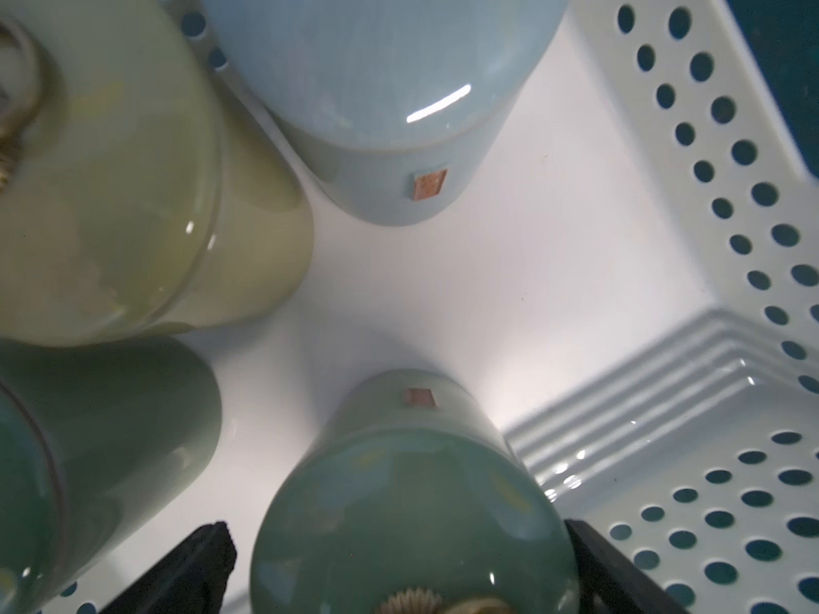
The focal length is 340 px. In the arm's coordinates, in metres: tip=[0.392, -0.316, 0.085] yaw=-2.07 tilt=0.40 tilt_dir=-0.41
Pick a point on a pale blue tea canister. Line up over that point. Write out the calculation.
Pale blue tea canister: pixel (387, 84)
Spot straight below the gripper: (397, 525)
Error right in the image ≈ -0.001 m
Error up in the image ≈ 0.093 m
Image right, in the arm's axes = (cos(yaw), sin(yaw)) = (cos(-2.07), sin(-2.07)) = (-0.479, -0.878)
Image up, in the arm's axes = (-sin(yaw), cos(yaw)) = (0.878, -0.479)
Move = error right · image right + error up · image up = -0.001 · (-0.479, -0.878) + 0.093 · (0.878, -0.479) = (0.082, -0.044) m
Target = tip + move = (0.392, -0.316) + (0.082, -0.044) = (0.474, -0.360) m
Distance to move = √(0.082² + (-0.044)²) = 0.093 m
Lined up before moving (within 0.02 m)? 0.093 ≥ 0.02, so no
